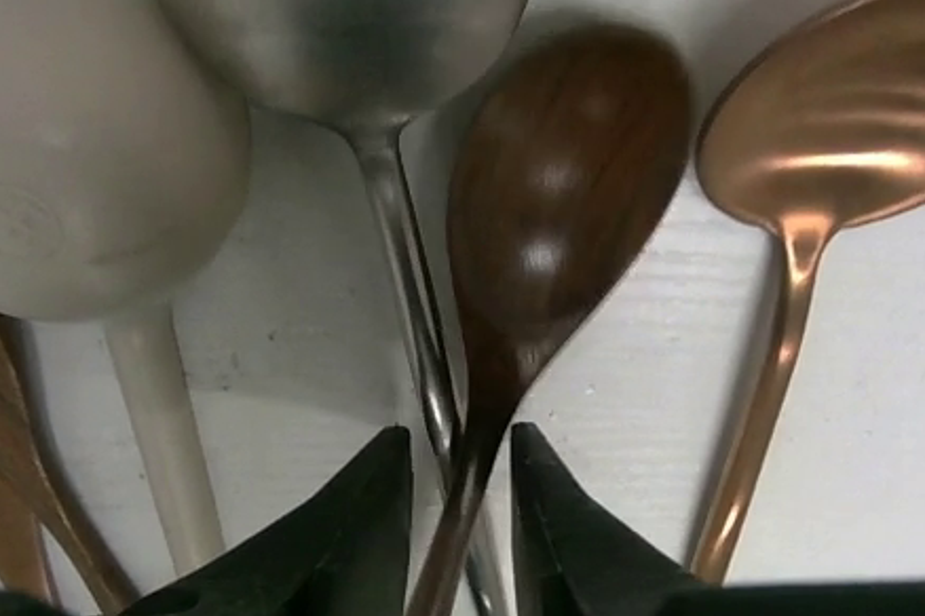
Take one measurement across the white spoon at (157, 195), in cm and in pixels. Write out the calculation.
Physical size: about 4.0 cm
Endpoints: (15, 315), (248, 120)
Apparent size = sqrt((248 - 15)^2 + (315 - 120)^2) = 304 px
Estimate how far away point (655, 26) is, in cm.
11.6
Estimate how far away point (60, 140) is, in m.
0.095
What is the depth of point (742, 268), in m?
0.142
